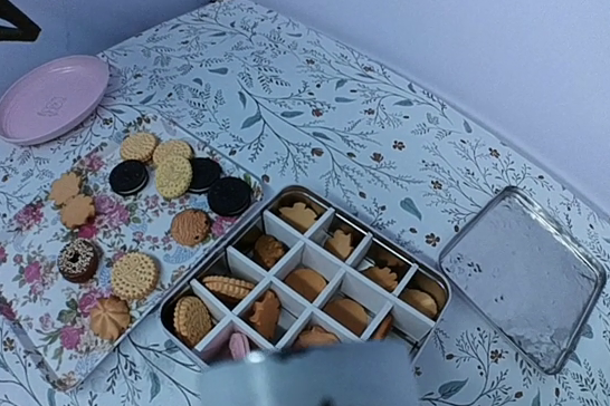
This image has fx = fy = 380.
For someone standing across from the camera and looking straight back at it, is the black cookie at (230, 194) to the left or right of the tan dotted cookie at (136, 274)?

Left

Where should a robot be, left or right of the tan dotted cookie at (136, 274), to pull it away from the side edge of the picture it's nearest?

Right

